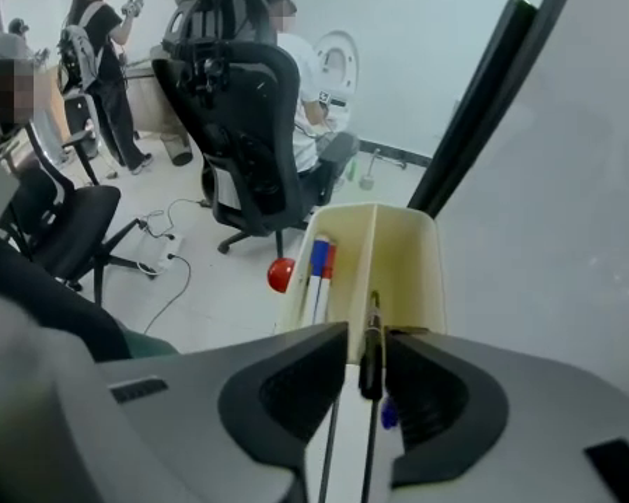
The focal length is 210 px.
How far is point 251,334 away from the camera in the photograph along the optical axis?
0.896 meters

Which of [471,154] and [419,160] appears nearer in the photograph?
[471,154]

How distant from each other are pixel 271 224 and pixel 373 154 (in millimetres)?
1272

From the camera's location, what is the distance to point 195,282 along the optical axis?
3.302ft

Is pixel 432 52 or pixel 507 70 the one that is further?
pixel 432 52

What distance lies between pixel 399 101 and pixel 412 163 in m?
0.533

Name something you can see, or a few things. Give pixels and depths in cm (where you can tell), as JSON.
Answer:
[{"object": "red knob", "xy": [280, 275], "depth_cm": 17.0}, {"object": "holder", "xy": [409, 265]}, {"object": "thin dark marker", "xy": [370, 343]}]

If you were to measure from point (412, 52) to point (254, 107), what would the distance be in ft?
4.864

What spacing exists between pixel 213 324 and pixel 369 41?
1.971 meters

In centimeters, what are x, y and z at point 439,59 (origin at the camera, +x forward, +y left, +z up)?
(97.3, -83.7, 139.5)

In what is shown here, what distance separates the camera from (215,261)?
3.489 feet

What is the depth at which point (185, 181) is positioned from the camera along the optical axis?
1.332 metres

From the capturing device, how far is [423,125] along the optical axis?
1.362m

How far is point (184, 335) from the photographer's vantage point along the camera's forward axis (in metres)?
0.880

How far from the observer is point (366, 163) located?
1528 mm

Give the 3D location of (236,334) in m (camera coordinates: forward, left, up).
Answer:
(0.897, 0.338, -0.350)

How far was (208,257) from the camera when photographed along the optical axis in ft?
3.521

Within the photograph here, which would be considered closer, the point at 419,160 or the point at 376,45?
the point at 376,45
